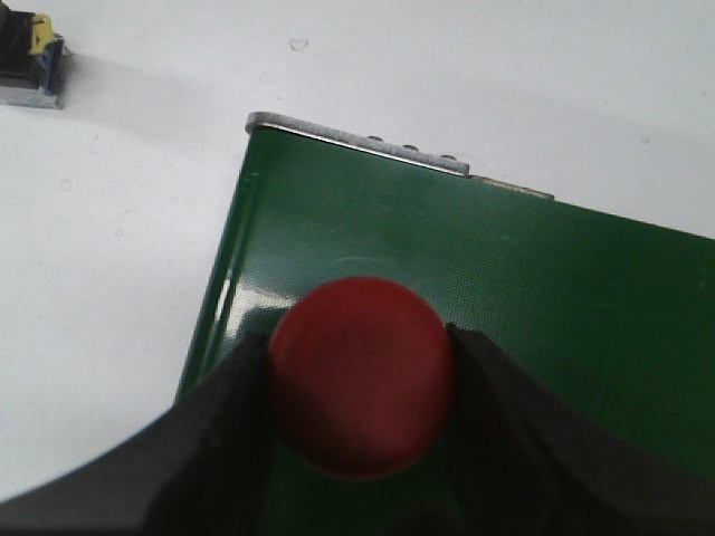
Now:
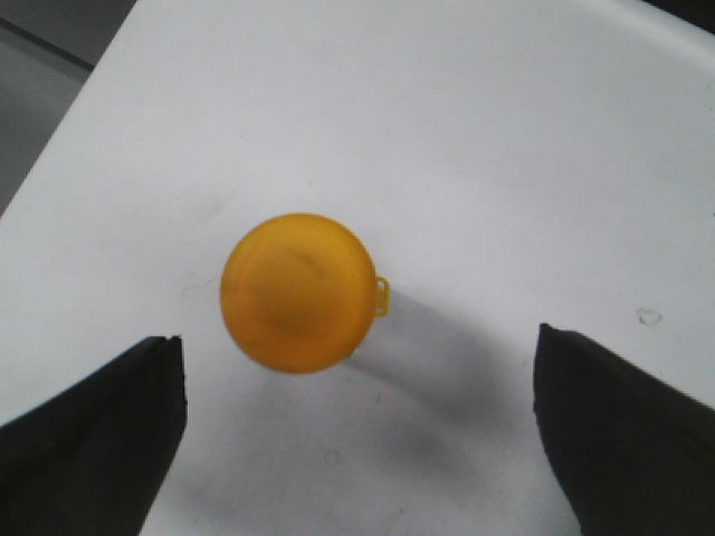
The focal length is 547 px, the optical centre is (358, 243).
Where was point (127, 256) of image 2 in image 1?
out of view
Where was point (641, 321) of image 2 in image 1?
[293, 48]
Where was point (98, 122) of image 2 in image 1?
out of view
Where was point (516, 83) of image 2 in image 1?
out of view
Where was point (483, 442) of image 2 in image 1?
[184, 153]
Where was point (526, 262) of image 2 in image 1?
[199, 21]
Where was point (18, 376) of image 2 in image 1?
out of view
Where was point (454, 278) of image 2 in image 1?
[144, 41]
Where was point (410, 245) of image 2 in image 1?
[104, 22]
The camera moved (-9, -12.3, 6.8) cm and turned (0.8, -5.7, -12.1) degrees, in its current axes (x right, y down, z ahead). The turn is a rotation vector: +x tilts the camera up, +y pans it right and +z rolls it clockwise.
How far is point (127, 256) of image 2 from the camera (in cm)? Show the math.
Match in image 1: out of view, so can't triangulate
Estimated depth ~ 20.5 cm
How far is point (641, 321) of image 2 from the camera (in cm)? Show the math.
Match in image 1: (293, 48)
Lens distortion: small
With the camera's turn undone = (293, 48) rotated by (-0.8, 5.7, 12.1) degrees = (389, 54)
Parallax in y = 54 - 321 = -267 px
Pixels from centre = 54 - 243 = -189 px
Depth = (focal length * move down - pixels from centre * move ahead) / parallax = (547 * (-12.3) - (-189) * 6.8) / (-267) = (-6728.1 - (-1285.2)) / (-267) = -5442.9 / (-267) = 20.4 cm
